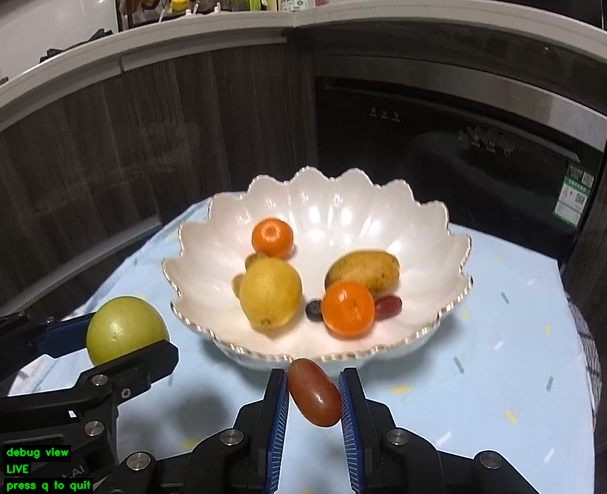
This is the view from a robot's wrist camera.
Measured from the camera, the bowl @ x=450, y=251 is twenty-seven centimetres away.
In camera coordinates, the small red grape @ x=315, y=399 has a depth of ten centimetres.
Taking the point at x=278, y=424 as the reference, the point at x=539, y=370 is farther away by twelve centimetres.
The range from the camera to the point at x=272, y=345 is twenty-five centimetres.
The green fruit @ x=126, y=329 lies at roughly thirteen centimetres from the camera.
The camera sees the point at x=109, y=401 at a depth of nine centimetres.
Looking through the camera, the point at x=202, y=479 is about five centimetres away.
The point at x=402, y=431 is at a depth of seven centimetres.
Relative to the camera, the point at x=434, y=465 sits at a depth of six centimetres.
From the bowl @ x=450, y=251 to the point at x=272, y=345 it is nineteen centimetres.
